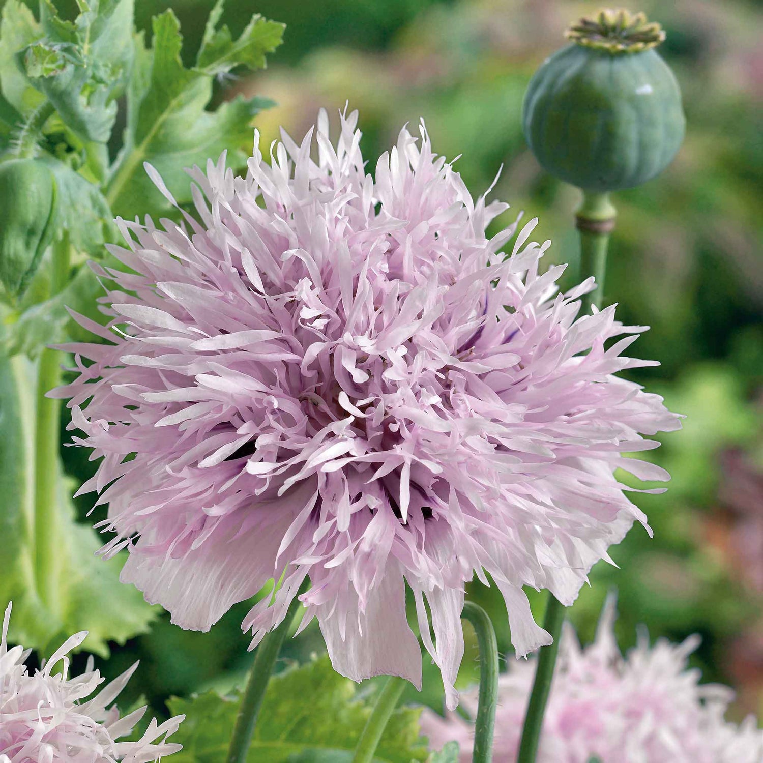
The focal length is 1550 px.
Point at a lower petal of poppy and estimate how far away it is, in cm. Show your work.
Position in the image: (216, 564)
Opposite edges: (149, 603), (311, 493)
Apparent span = sqrt((311 - 149)^2 + (603 - 493)^2) = 196 px
Real span: about 3.3 cm
Depth = focal length * real span / apparent span = 1550 * 3.3 / 196 = 26.1 cm
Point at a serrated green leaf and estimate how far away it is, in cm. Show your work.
Position in the image: (184, 110)
Opposite edges: (121, 215), (254, 17)
Apparent span = sqrt((254 - 121)^2 + (215 - 17)^2) = 239 px
Real span: about 5.4 cm
Depth = focal length * real span / apparent span = 1550 * 5.4 / 239 = 35.0 cm
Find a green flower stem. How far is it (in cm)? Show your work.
Position in the image: (49, 448)
Opposite edges: (46, 604), (64, 234)
Apparent span = sqrt((64 - 46)^2 + (604 - 234)^2) = 370 px
Real span: about 8.5 cm
Depth = focal length * real span / apparent span = 1550 * 8.5 / 370 = 35.6 cm
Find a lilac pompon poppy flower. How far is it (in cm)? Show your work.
Position in the image: (353, 405)
Opposite edges: (79, 318), (642, 515)
Apparent span = sqrt((642 - 79)^2 + (515 - 318)^2) = 596 px
Real span: about 10.2 cm
Depth = focal length * real span / apparent span = 1550 * 10.2 / 596 = 26.5 cm
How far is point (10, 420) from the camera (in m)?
0.38
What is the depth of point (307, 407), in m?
0.27
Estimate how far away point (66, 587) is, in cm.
37.3
